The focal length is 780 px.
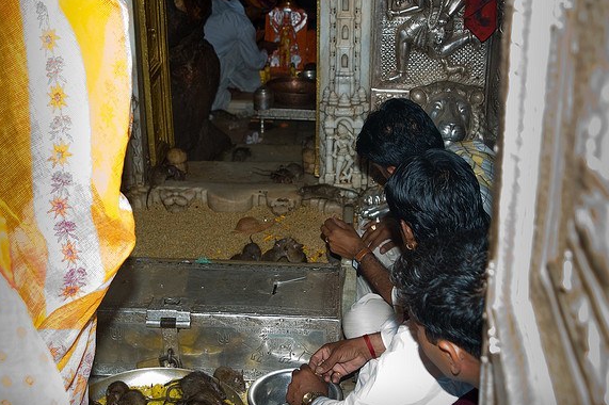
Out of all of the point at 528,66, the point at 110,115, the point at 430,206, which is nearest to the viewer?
the point at 528,66

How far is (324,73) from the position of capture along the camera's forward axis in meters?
5.96

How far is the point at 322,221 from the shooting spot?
5.91 meters

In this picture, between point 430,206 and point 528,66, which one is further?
point 430,206

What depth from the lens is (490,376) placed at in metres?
0.95

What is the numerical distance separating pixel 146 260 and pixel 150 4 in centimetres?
291

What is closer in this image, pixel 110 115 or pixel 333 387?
pixel 110 115

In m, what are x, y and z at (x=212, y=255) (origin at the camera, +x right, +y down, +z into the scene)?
(-0.64, 0.37, 5.44)

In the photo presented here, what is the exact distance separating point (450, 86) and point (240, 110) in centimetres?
400

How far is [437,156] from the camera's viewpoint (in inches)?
128

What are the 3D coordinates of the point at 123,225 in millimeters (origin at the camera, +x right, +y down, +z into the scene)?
(-368, 46, 1580)

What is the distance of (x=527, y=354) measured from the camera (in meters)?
0.82

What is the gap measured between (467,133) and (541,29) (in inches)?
207

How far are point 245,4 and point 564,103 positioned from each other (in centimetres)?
1054

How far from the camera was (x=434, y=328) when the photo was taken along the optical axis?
1959 millimetres

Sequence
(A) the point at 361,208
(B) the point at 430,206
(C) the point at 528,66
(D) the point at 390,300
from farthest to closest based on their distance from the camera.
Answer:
(A) the point at 361,208 → (D) the point at 390,300 → (B) the point at 430,206 → (C) the point at 528,66

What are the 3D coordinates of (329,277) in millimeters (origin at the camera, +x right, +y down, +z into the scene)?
(126, 388, 4021)

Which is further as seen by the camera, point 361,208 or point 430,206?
point 361,208

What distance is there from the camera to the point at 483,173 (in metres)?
3.94

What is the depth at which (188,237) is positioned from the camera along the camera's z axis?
226 inches

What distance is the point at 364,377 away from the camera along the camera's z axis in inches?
103

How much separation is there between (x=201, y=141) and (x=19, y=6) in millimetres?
6979

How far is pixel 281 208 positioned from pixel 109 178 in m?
4.56
